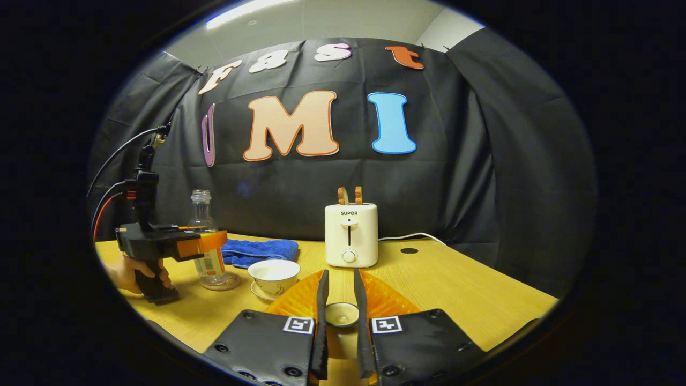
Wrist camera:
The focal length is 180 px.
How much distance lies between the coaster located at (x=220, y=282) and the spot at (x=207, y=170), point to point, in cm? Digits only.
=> 68.5
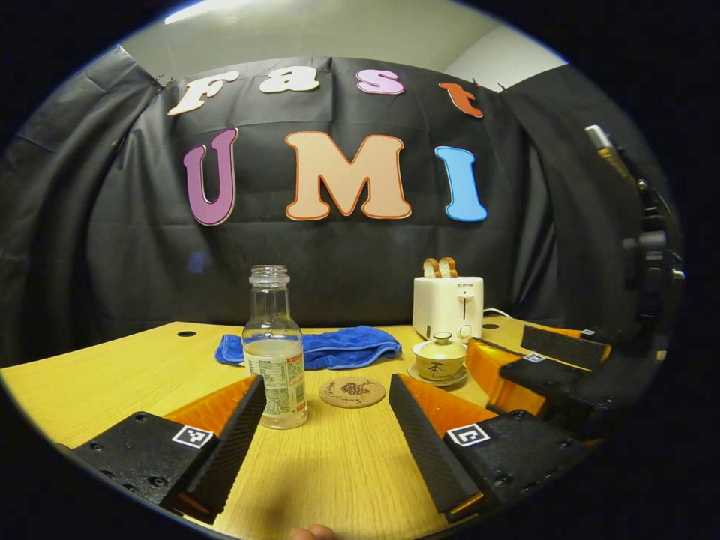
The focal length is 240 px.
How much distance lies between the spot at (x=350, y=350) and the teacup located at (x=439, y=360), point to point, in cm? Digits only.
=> 17.3
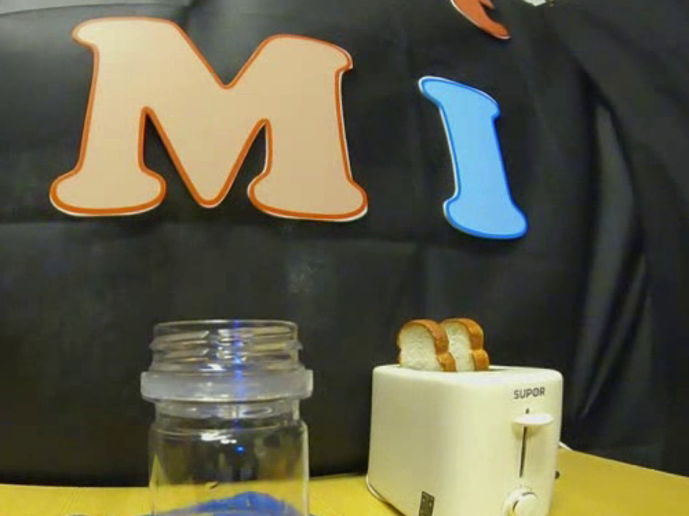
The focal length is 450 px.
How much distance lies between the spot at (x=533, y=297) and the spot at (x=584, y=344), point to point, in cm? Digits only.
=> 19.2
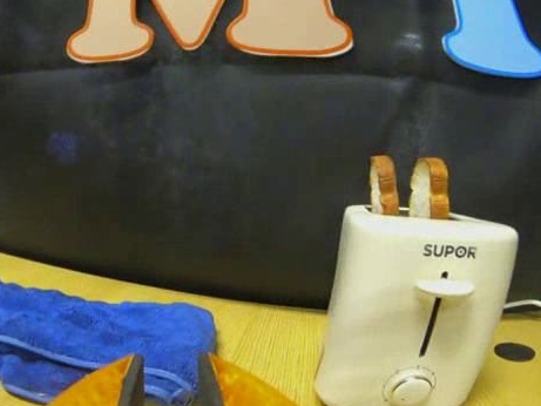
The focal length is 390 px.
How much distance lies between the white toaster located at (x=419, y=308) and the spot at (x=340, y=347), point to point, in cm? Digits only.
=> 7.0
